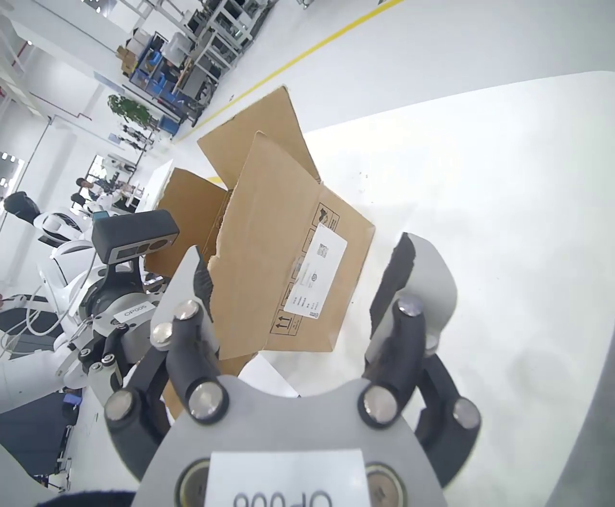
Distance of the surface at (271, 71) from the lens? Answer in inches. 109.1
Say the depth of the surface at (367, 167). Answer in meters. 0.464
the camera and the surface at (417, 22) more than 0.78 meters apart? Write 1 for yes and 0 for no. 1
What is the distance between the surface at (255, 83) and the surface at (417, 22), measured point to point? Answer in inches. 90.7
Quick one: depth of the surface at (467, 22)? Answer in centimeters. 109.5
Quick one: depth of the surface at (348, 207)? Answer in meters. 0.342
